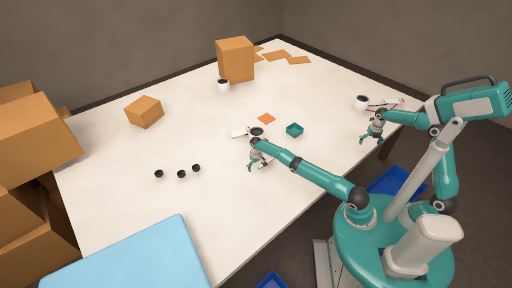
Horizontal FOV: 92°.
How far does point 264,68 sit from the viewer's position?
2677mm

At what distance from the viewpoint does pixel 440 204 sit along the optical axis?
1.12 m

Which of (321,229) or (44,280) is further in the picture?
(321,229)

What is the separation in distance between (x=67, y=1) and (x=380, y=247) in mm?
3798

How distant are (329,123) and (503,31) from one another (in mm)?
2473

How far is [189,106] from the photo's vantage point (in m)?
2.21

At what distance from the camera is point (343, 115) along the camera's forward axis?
2.10m

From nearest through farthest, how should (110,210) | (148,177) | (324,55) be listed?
(110,210) < (148,177) < (324,55)

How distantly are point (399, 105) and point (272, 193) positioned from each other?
4.840ft

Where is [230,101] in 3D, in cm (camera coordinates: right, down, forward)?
(-23.2, -38.6, 225.3)

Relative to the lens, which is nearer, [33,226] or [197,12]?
[33,226]

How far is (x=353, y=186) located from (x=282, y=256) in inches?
44.33

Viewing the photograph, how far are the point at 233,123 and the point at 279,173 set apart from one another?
0.62 metres

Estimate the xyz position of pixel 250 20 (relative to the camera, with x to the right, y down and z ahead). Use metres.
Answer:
(-0.102, -2.281, 4.577)

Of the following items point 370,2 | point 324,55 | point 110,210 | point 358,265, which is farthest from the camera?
point 324,55

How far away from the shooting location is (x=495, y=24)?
9.001ft

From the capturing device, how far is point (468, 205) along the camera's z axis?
7.621 ft

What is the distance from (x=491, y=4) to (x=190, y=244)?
150.22 inches

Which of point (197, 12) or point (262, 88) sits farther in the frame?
point (197, 12)

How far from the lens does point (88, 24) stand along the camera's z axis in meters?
3.03

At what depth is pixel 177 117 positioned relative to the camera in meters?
2.10

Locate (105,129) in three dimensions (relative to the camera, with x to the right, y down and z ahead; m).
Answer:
(-1.213, -0.117, 1.997)

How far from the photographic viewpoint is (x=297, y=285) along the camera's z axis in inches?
73.25
